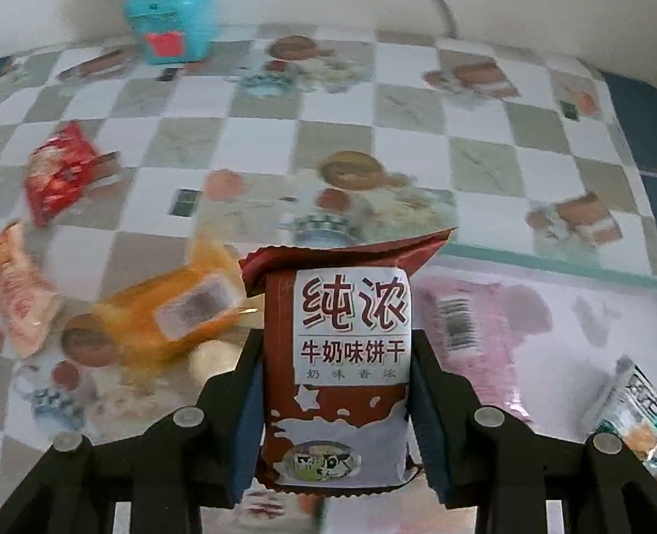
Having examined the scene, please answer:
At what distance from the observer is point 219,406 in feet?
0.273

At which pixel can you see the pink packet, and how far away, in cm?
(482, 332), 22.8 cm

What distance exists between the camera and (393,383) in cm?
9.9

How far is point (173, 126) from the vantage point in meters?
0.339

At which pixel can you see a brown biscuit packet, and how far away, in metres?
(346, 365), 0.099 metres

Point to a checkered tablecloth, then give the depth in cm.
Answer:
(203, 139), 33.3 cm

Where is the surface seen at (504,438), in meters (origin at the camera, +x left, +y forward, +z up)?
(-0.034, 0.069, -0.034)

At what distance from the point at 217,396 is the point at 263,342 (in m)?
0.023

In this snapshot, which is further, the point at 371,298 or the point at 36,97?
the point at 36,97

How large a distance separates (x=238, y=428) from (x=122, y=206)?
285 millimetres

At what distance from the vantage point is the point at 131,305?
0.225 metres

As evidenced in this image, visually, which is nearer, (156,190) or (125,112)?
(156,190)

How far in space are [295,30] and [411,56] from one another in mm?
133

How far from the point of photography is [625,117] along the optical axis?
366 millimetres

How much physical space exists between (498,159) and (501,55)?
15.4cm

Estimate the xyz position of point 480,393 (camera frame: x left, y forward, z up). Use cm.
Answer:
(-8.6, 21.5, -7.3)

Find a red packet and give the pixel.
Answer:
[60,173]

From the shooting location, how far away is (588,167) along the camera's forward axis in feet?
1.080

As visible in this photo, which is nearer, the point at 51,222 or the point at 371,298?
the point at 371,298

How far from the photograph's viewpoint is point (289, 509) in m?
0.203

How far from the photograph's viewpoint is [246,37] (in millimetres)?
395
